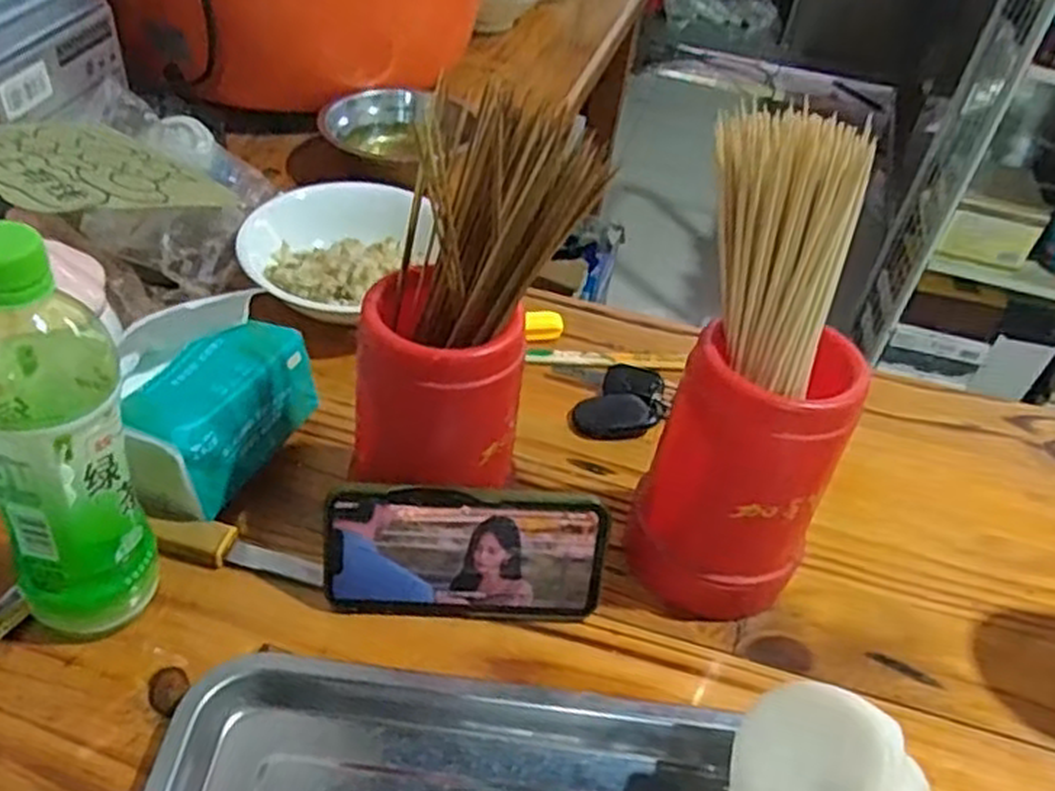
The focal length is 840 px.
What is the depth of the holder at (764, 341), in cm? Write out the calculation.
Edge pixels: (820, 115), (711, 619)
Real size: about 25.3 cm
Apparent size = sqrt((820 - 711)^2 + (619 - 115)^2) = 516 px
Depth = focal length * real size / apparent size = 840 * 25.3 / 516 = 41.2 cm
